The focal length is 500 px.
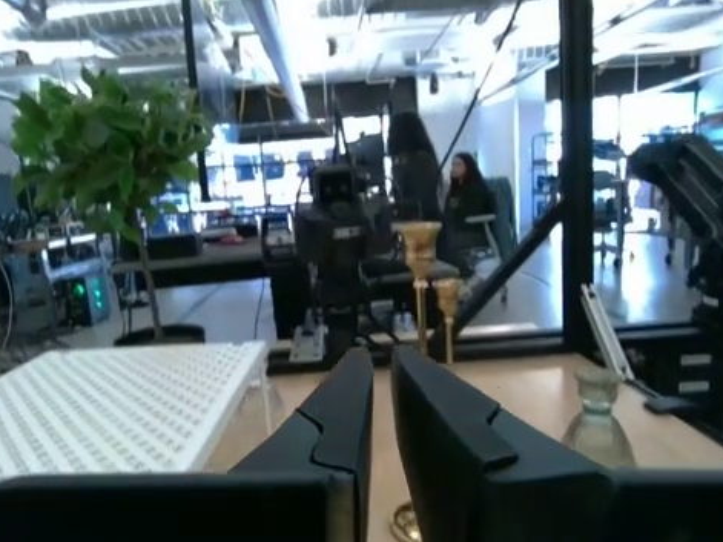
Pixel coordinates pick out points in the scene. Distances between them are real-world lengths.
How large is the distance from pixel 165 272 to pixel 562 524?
112.7 centimetres

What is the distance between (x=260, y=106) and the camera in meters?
4.337

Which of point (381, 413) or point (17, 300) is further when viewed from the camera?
point (17, 300)

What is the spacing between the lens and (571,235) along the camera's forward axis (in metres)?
0.751

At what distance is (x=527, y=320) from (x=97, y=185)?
2.346 feet

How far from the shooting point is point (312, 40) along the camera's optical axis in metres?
4.406

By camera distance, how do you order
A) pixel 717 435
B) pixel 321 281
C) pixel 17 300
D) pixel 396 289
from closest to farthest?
pixel 717 435, pixel 321 281, pixel 396 289, pixel 17 300

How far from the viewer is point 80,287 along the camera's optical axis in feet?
14.321

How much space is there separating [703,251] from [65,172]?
0.898 meters

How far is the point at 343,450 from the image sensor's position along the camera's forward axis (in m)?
0.062

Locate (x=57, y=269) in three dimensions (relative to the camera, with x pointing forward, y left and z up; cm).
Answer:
(426.5, 272.7, 1.4)

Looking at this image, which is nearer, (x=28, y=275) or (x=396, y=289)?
(x=396, y=289)

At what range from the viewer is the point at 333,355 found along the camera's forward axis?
2.507 feet

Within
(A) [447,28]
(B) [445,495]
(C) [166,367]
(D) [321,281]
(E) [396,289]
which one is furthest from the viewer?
(A) [447,28]

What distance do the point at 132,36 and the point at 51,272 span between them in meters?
2.172

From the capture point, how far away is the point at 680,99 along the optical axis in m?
4.791

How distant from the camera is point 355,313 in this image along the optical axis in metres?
0.775

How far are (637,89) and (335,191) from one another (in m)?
5.237

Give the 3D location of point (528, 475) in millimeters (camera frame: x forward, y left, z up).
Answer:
(56, -18, -23)

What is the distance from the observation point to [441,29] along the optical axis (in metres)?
4.741

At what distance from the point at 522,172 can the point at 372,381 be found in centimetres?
489.7

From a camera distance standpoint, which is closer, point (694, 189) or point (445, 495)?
point (445, 495)

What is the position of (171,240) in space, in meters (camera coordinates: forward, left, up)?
(1.109, 0.435, 0.070)
